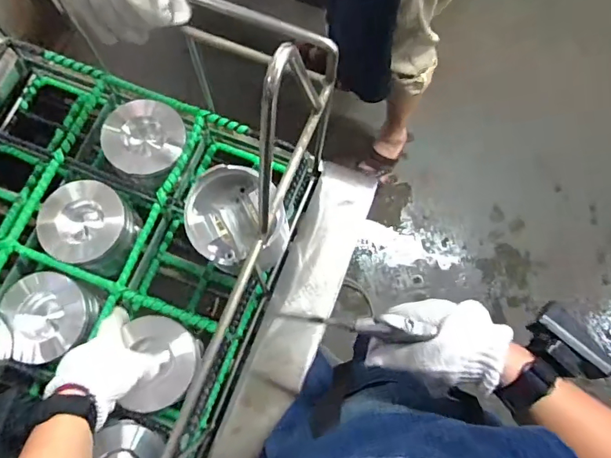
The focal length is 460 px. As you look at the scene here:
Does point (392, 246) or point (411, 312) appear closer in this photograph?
point (411, 312)

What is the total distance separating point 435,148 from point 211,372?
1099 mm

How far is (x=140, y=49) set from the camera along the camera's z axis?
40.10 inches

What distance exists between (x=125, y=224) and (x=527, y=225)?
132.5 centimetres

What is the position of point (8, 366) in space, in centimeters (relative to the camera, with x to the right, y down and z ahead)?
(-35.6, 16.5, 55.1)

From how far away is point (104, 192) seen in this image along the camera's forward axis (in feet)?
2.198

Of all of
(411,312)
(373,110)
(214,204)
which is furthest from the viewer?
(373,110)

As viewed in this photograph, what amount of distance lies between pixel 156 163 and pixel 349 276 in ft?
2.701

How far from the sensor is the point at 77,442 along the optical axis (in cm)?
41.6

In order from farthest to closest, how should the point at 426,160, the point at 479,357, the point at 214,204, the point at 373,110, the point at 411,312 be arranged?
the point at 426,160, the point at 373,110, the point at 214,204, the point at 411,312, the point at 479,357

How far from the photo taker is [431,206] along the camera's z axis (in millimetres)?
1448

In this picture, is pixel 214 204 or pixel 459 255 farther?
pixel 459 255

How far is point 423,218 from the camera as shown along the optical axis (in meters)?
1.391

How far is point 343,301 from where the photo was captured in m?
1.349

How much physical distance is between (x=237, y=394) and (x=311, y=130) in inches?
14.52

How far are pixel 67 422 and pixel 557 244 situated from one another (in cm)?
145.2

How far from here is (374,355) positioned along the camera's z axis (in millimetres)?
453

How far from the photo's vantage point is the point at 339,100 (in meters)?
1.320

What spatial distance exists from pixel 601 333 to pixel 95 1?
5.015ft

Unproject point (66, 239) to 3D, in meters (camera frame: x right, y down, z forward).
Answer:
(-0.313, 0.014, 0.601)

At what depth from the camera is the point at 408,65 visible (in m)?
1.024

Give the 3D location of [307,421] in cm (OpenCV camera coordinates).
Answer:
(0.2, 20.5, 48.7)

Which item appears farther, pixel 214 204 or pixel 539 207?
pixel 539 207
